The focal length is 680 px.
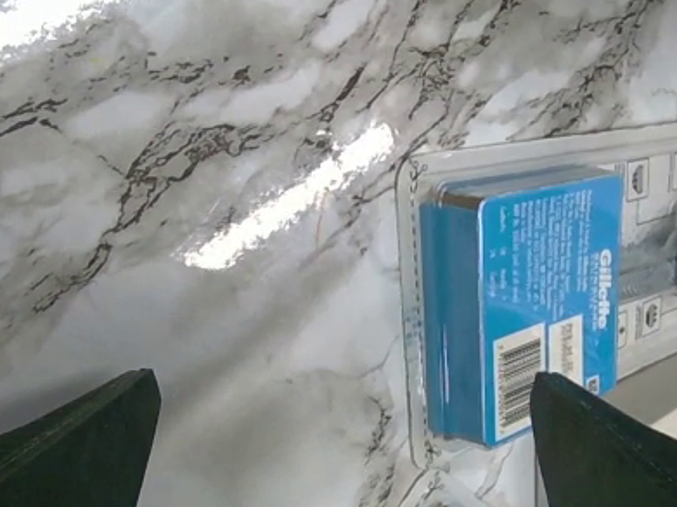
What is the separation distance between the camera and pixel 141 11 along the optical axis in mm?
155

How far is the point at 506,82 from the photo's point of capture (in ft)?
0.733

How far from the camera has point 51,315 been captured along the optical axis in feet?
0.495

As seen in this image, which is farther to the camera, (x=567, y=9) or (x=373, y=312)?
(x=567, y=9)

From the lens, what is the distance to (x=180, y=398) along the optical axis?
0.171 meters

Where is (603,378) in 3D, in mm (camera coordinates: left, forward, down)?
(-96, 239, 45)

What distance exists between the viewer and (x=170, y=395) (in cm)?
16.9

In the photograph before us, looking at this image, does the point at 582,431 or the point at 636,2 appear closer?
the point at 582,431

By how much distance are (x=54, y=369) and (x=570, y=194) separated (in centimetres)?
15.7

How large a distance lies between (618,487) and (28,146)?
12.9 centimetres

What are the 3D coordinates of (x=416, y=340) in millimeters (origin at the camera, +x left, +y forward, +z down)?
(-25, 214, 28)

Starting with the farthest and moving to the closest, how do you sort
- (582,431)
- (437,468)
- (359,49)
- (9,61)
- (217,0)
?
(437,468) → (359,49) → (217,0) → (9,61) → (582,431)

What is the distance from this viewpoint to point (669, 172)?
285 mm

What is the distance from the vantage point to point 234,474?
18.2cm

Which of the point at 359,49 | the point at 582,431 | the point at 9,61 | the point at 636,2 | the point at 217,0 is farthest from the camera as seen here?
the point at 636,2

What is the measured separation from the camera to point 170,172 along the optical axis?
0.163m

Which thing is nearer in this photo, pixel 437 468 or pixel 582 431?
pixel 582 431

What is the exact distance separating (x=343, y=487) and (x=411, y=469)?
0.027m

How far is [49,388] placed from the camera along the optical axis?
0.500 ft

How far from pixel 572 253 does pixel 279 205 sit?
101 millimetres

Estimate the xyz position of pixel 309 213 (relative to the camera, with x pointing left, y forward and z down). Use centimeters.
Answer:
(0.8, 18.6, -1.1)

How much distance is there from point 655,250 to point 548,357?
10.2cm

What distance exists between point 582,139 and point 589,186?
3.5cm
